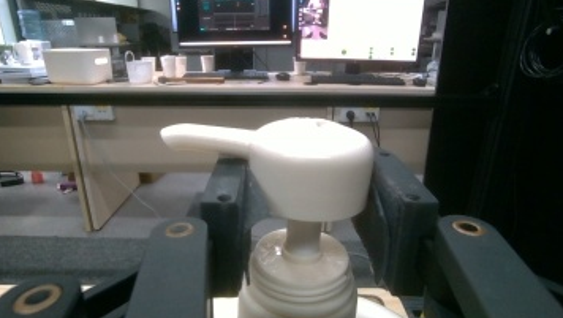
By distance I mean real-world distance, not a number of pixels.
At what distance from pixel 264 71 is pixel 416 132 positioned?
842 mm

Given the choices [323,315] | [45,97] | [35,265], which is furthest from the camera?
[35,265]

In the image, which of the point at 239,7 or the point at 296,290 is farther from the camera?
the point at 239,7

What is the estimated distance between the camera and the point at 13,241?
1.646 meters

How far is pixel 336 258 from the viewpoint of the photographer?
0.328ft

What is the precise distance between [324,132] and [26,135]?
187.6cm

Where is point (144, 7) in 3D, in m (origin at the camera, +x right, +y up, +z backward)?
(-1.641, 1.823, -4.013)

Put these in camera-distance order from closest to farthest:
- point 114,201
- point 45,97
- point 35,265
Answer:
point 45,97, point 35,265, point 114,201

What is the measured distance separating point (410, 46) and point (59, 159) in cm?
177.7

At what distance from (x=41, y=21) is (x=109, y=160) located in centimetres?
373.0

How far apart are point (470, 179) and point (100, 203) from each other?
5.480 feet

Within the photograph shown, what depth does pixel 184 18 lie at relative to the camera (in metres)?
1.709

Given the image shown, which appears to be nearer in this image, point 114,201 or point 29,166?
point 29,166

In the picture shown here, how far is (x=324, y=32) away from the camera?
5.503 feet

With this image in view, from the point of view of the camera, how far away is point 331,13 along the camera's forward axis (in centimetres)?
164.1

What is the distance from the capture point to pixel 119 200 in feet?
6.135

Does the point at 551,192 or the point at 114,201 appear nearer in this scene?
the point at 551,192

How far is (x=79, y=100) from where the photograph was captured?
1045 millimetres

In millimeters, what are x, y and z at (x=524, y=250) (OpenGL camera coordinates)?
(813, -307, -1172)

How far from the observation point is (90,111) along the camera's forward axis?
1507 millimetres

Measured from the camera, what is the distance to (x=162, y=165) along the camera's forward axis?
5.326 ft

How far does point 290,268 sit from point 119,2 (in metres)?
4.804

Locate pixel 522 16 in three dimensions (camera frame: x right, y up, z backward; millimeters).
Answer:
(661, 391, -940)
